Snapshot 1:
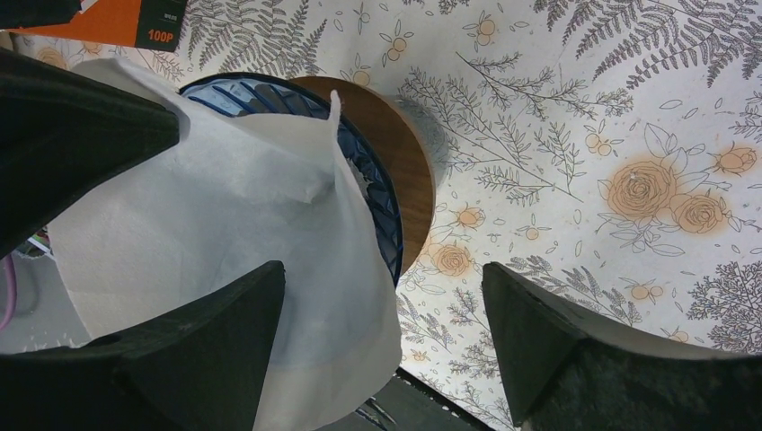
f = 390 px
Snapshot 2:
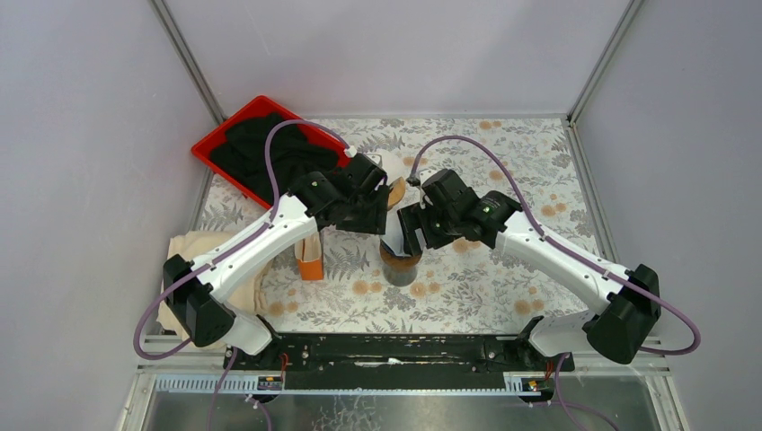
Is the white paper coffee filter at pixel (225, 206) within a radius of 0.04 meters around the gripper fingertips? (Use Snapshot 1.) No
